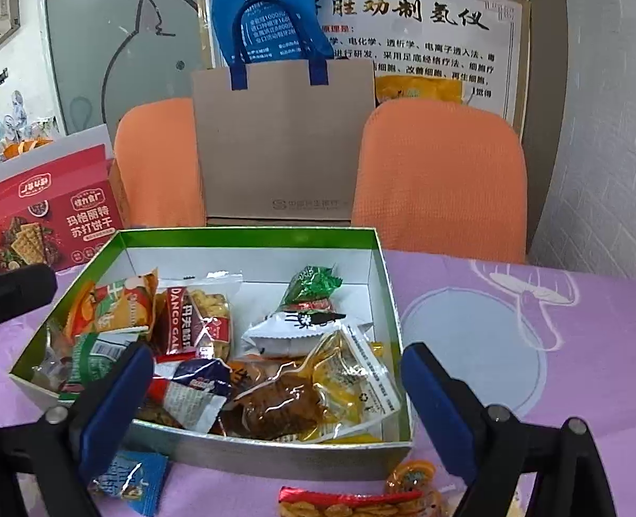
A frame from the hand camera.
Query: How far does the green-rimmed open box seen at 383,285 lie from the point of view of this shot, in inches? Number only.
Result: 10.0
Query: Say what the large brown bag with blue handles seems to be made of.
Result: It seems to be made of stiff brown paper.
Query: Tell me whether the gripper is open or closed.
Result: The gripper is open, with its two fingers spread wide apart.
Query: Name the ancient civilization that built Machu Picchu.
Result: Machu Picchu was built by the Inca.
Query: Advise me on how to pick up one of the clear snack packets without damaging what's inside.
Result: Pinch the packet gently by a loose edge of its wrapper so that the food inside isn't crushed.
Query: Range to the spot seen at 414,477, in inches? Number only.
Result: 6.4
